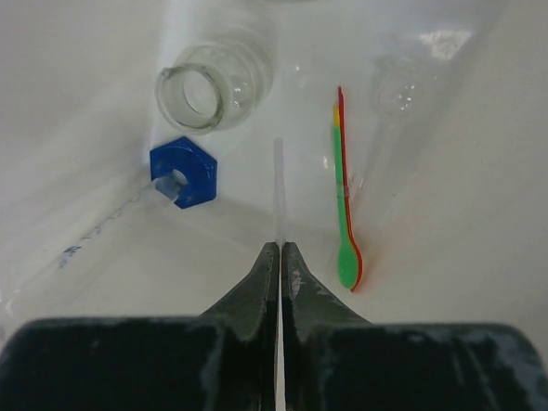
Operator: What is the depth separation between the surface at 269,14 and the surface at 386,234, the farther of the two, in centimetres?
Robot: About 5.4 centimeters
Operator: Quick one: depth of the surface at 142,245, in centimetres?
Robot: About 32.5 centimeters
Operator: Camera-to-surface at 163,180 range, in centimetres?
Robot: About 27.2 centimeters
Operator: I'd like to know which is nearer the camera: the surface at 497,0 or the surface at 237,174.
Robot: The surface at 497,0
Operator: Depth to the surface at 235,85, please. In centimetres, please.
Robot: About 23.8 centimeters
